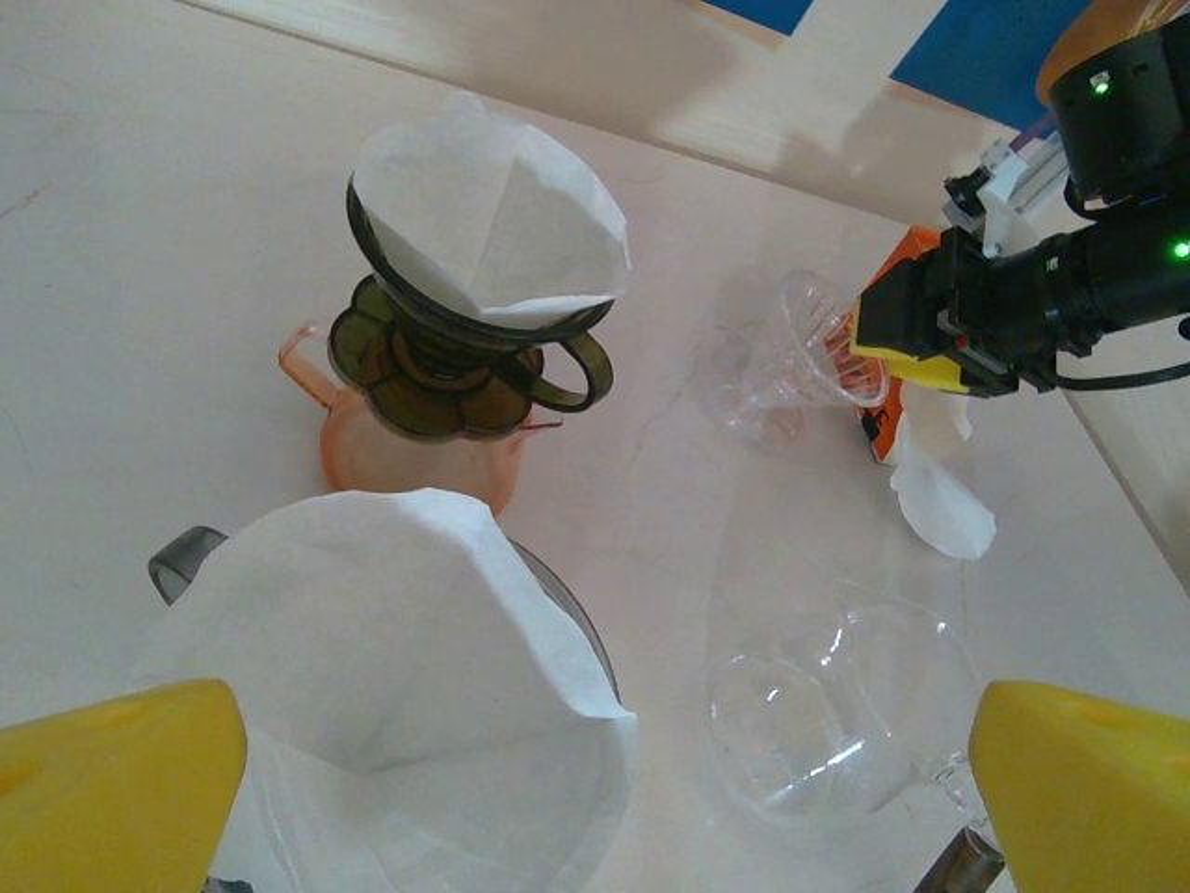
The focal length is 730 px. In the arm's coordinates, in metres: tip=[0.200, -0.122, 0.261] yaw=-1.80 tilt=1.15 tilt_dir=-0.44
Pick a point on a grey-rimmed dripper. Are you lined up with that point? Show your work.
Grey-rimmed dripper: pixel (181, 553)
Where the gripper would land, going straight down: (410, 850)
Offset right in the image ≈ -0.068 m
Offset up in the image ≈ 0.052 m
Image right, in the arm's axes = (cos(yaw), sin(yaw)) = (cos(-1.80), sin(-1.80)) = (-0.227, -0.974)
Image up, in the arm's axes = (-sin(yaw), cos(yaw)) = (0.974, -0.227)
Move = offset right * image right + offset up * image up = -0.068 * (-0.227, -0.974) + 0.052 * (0.974, -0.227) = (0.066, 0.054) m
Target = tip + move = (0.200, -0.122) + (0.066, 0.054) = (0.266, -0.068) m
Length of the move = sqrt(0.066^2 + 0.054^2) = 0.085 m
Lined up (within 0.02 m)? 0.085 >= 0.02, so no
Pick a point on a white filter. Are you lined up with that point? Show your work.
White filter: pixel (493, 213)
Where the gripper would land, going straight down: (410, 850)
Offset right in the image ≈ -0.008 m (measured parallel to the ground, though from here the point appears right of the landing spot)
Offset up in the image ≈ 0.213 m
Image right, in the arm's axes = (cos(yaw), sin(yaw)) = (cos(-1.80), sin(-1.80)) = (-0.227, -0.974)
Image up, in the arm's axes = (-sin(yaw), cos(yaw)) = (0.974, -0.227)
Move = offset right * image right + offset up * image up = -0.008 * (-0.227, -0.974) + 0.213 * (0.974, -0.227) = (0.209, -0.041) m
Target = tip + move = (0.200, -0.122) + (0.209, -0.041) = (0.409, -0.163) m
Length of the move = sqrt(0.209^2 + (-0.041)^2) = 0.213 m
Lined up (within 0.02 m)? 0.213 >= 0.02, so no
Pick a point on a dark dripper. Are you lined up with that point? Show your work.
Dark dripper: pixel (437, 354)
Where the gripper would land, going straight down: (410, 850)
Offset right in the image ≈ -0.013 m (measured parallel to the ground, though from here the point appears right of the landing spot)
Offset up in the image ≈ 0.178 m
Image right, in the arm's axes = (cos(yaw), sin(yaw)) = (cos(-1.80), sin(-1.80)) = (-0.227, -0.974)
Image up, in the arm's axes = (-sin(yaw), cos(yaw)) = (0.974, -0.227)
Move = offset right * image right + offset up * image up = -0.013 * (-0.227, -0.974) + 0.178 * (0.974, -0.227) = (0.176, -0.028) m
Target = tip + move = (0.200, -0.122) + (0.176, -0.028) = (0.376, -0.150) m
Length of the move = sqrt(0.176^2 + (-0.028)^2) = 0.178 m
Lined up (within 0.02 m)? 0.178 >= 0.02, so no
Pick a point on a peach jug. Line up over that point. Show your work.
Peach jug: pixel (372, 447)
Where the gripper would land, going straight down: (410, 850)
Offset right in the image ≈ -0.023 m
Offset up in the image ≈ 0.197 m
Image right, in the arm's axes = (cos(yaw), sin(yaw)) = (cos(-1.80), sin(-1.80)) = (-0.227, -0.974)
Image up, in the arm's axes = (-sin(yaw), cos(yaw)) = (0.974, -0.227)
Move = offset right * image right + offset up * image up = -0.023 * (-0.227, -0.974) + 0.197 * (0.974, -0.227) = (0.197, -0.022) m
Target = tip + move = (0.200, -0.122) + (0.197, -0.022) = (0.397, -0.144) m
Length of the move = sqrt(0.197^2 + (-0.022)^2) = 0.198 m
Lined up before moving (within 0.02 m)? 0.198 >= 0.02, so no
